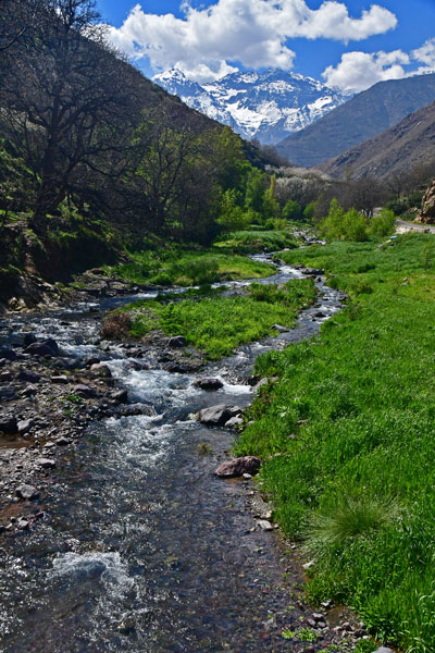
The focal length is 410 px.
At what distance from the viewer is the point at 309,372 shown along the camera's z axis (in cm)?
1373

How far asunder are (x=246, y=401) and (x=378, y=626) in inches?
355

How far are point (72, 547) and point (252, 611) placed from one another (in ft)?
10.6

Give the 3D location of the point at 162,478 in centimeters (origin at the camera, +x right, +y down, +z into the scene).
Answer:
(-125, 346, 927)

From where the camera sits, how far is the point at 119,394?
13352 millimetres

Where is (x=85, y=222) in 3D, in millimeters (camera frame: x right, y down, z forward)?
(-12691, -9976, 38969)

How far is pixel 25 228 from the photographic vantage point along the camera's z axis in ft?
97.0

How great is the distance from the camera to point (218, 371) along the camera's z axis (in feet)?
55.6

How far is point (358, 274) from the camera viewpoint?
41781mm

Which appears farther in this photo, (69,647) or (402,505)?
(402,505)

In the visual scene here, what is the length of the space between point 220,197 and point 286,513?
74502mm

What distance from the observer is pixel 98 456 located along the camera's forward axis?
9938mm

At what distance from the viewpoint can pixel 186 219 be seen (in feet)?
206

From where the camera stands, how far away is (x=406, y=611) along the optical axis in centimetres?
490

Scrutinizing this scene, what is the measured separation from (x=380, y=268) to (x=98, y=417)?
3784 centimetres

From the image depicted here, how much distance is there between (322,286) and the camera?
3812 cm

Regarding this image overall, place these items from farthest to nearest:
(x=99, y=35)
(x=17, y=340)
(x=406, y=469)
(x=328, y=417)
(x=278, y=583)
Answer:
(x=99, y=35), (x=17, y=340), (x=328, y=417), (x=406, y=469), (x=278, y=583)

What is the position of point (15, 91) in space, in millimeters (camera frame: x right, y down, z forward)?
(-14435, -16770, 29031)

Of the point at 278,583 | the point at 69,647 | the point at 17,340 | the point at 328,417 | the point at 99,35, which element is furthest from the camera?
the point at 99,35

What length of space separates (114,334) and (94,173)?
2482cm

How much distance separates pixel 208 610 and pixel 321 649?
1.62 meters

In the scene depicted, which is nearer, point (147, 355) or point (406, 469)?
point (406, 469)
